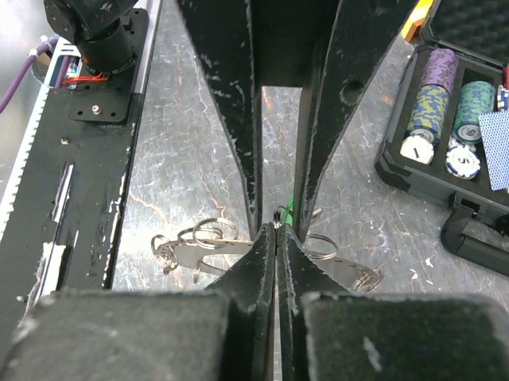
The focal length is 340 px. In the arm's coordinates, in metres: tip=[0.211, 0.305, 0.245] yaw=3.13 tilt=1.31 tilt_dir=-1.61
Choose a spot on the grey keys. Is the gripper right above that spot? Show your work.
Grey keys: pixel (211, 243)
Where the gripper would land: (256, 298)
Gap right in the picture ≈ -0.051 m
Gap up in the picture ≈ 0.056 m
Picture right, in the arm's axes = (cos(yaw), sin(yaw)) = (cos(3.13), sin(3.13)) = (-1.000, 0.012)
Picture up, in the arm's axes = (-sin(yaw), cos(yaw)) = (-0.012, -1.000)
Move = gap right × picture right + gap up × picture up = -0.051 × (-1.000, 0.012) + 0.056 × (-0.012, -1.000) = (0.050, -0.057) m
Target = tip + move = (0.211, 0.305) + (0.050, -0.057) = (0.261, 0.248) m
Length of the move = √(0.050² + (-0.057)²) = 0.076 m
Lined up (within 0.02 m)? 0.076 ≥ 0.02, so no
